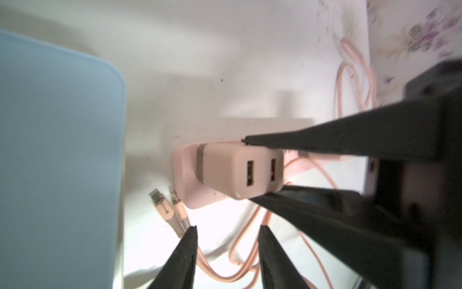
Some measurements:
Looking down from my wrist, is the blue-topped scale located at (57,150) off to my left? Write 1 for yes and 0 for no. 1
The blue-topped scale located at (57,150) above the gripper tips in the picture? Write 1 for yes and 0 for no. 1
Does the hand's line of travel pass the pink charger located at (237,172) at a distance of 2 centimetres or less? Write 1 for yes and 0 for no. 0
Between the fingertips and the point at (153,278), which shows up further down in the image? the point at (153,278)
